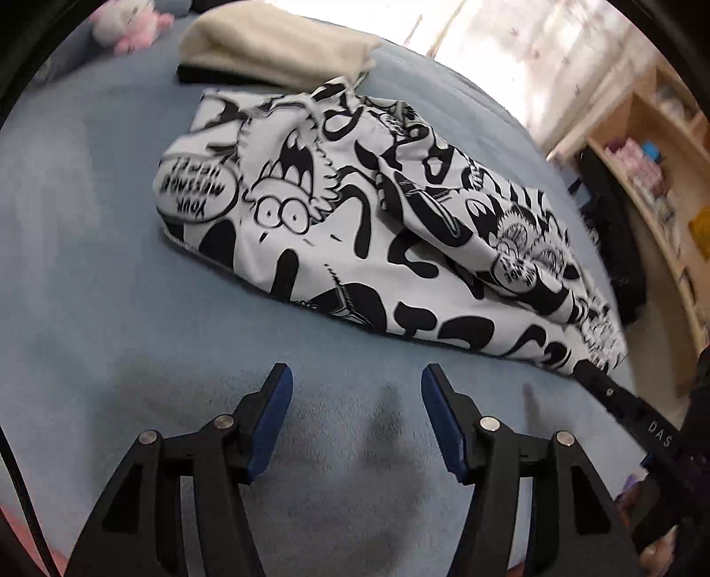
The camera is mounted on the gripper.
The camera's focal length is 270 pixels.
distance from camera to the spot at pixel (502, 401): 188 mm
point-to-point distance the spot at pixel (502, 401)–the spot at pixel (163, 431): 233 mm
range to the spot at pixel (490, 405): 181 mm
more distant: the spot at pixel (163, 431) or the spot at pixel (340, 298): the spot at pixel (340, 298)
